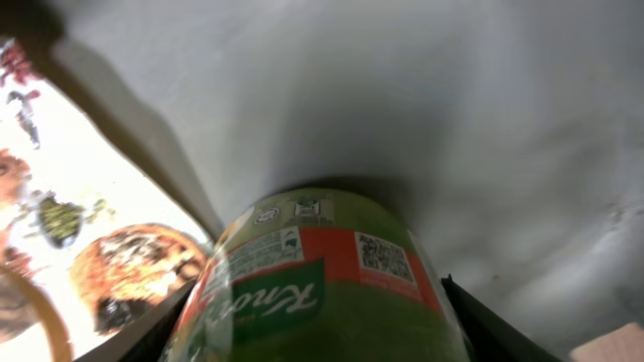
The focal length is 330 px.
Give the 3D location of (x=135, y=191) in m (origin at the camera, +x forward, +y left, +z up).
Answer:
(0.078, 0.045, -0.002)

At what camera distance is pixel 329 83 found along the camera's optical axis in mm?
87

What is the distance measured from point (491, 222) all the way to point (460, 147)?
0.028 m

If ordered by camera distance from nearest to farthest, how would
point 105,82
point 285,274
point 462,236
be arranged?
point 285,274 < point 105,82 < point 462,236

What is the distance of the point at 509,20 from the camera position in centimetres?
8.2

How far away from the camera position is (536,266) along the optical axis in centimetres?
10.9

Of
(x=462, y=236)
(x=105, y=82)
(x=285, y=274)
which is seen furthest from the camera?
(x=462, y=236)

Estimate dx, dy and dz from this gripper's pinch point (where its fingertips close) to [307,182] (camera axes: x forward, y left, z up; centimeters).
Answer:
(0.1, 0.3, 3.4)

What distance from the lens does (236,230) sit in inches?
3.42

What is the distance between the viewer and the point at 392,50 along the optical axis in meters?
0.084

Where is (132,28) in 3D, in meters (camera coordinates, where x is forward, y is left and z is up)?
(0.079, 0.047, 0.038)

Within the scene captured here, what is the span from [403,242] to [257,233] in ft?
0.115

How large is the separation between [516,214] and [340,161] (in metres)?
0.059

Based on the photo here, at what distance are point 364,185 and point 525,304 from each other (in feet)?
0.237

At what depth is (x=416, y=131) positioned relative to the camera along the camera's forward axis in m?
0.092

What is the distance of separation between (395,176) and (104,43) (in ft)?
0.276

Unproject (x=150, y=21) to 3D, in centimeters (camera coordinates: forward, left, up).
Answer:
(7.9, 4.2, 3.9)

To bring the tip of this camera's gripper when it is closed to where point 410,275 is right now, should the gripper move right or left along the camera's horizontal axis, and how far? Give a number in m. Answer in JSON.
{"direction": "right", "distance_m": 0.019}

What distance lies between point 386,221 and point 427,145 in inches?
1.04

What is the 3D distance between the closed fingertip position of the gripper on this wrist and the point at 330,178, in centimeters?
3.5

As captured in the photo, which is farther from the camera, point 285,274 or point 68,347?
point 68,347

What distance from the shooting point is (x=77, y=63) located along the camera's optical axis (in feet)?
0.261

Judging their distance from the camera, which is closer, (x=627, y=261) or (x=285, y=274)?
(x=285, y=274)

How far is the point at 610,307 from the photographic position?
0.336 feet

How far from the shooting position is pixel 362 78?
0.284 ft
